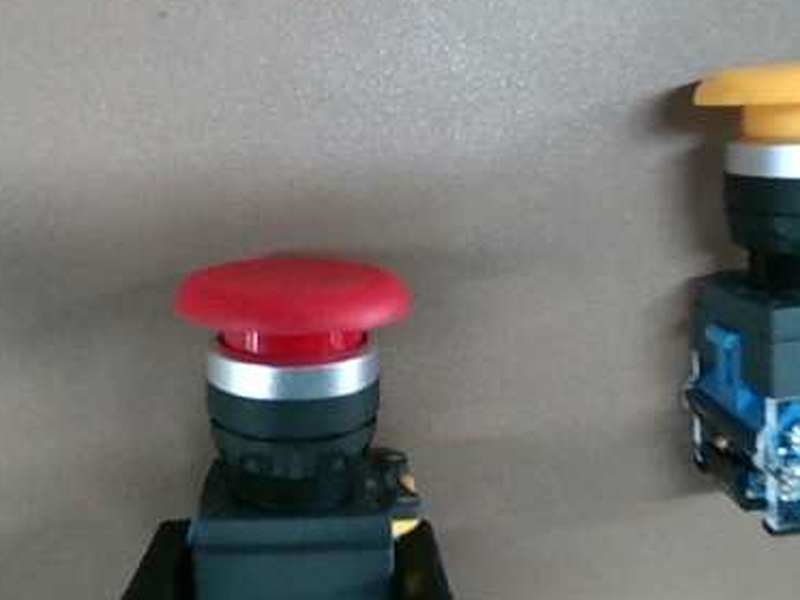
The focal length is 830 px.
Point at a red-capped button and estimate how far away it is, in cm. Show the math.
Location: (275, 307)
Opposite edges: (176, 309), (408, 309)
Size in the image = 408 - 176 = 232 px
Physical size: about 3.6 cm
Distance from the camera = focal length * physical size / size in the image = 830 * 3.6 / 232 = 12.9 cm
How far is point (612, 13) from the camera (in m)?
0.149
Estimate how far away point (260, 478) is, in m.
0.129
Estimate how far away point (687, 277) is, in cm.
15.6
